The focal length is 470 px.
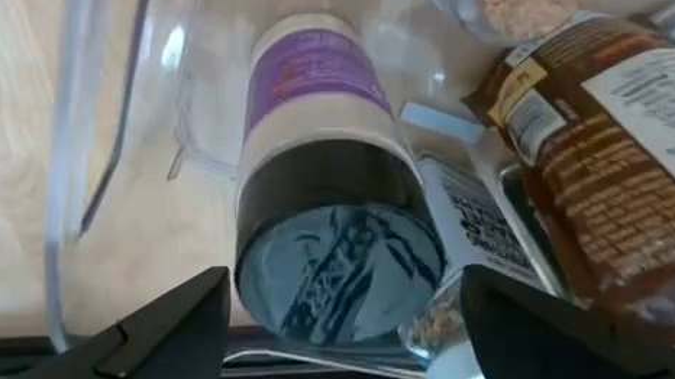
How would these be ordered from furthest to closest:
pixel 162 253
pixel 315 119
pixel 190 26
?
pixel 162 253, pixel 190 26, pixel 315 119

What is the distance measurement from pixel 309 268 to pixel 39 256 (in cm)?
20.5

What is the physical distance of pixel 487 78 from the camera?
0.620 feet

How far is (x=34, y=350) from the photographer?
0.842 ft

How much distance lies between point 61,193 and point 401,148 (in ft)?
0.575

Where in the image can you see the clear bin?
(110, 158)

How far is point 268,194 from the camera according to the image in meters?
0.094

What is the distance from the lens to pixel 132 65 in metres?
0.176

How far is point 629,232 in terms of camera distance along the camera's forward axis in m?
0.111

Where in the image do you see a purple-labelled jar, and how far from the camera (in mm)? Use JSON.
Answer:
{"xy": [333, 201], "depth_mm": 87}

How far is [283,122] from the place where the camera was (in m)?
0.111

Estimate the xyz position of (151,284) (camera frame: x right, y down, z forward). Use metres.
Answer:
(-0.105, 0.053, 0.252)

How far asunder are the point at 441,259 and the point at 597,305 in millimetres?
41

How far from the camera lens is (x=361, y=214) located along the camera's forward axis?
3.46 inches

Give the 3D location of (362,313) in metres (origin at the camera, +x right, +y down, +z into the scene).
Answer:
(0.005, 0.027, 0.102)

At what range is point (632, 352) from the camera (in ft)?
0.219

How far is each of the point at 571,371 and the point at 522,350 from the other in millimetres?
13

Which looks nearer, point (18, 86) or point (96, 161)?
point (18, 86)

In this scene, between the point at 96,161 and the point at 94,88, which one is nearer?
the point at 94,88

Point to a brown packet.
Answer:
[645, 130]
